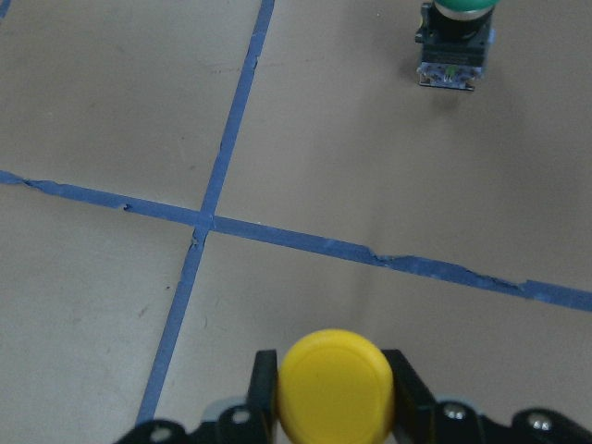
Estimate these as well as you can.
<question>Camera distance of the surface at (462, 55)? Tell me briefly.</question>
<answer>22.7 cm or so.</answer>
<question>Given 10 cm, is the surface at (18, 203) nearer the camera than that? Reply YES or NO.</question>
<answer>NO</answer>
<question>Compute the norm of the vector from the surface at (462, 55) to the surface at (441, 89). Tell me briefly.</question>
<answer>Best guess: 3.1 cm.</answer>
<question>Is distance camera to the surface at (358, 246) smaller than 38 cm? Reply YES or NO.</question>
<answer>YES</answer>
